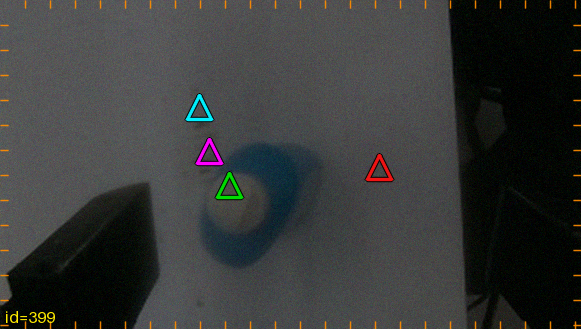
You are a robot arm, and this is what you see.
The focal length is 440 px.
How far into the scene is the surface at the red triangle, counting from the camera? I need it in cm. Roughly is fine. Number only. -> 41
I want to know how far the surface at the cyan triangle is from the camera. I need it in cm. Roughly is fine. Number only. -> 44
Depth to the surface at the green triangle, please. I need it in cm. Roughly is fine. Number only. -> 23
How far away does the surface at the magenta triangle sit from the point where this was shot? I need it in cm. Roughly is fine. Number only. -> 43
